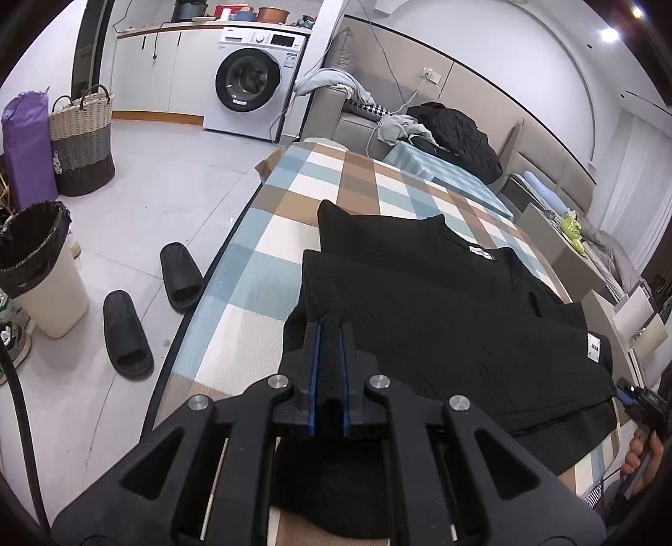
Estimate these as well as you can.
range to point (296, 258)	26.2 cm
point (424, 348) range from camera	20.8 cm
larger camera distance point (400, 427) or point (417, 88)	point (417, 88)
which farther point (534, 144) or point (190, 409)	point (534, 144)
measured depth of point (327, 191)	39.4 cm
